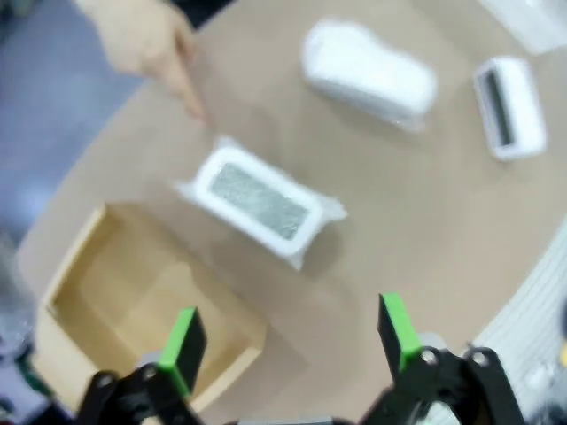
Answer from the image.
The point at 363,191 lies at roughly 40.3 centimeters from the camera.
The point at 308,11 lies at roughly 40.0 centimeters from the camera.
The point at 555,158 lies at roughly 39.2 centimeters from the camera.
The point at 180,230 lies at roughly 41.0 centimeters from the camera.
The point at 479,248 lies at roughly 39.9 centimeters from the camera.
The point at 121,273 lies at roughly 41.0 centimeters from the camera.
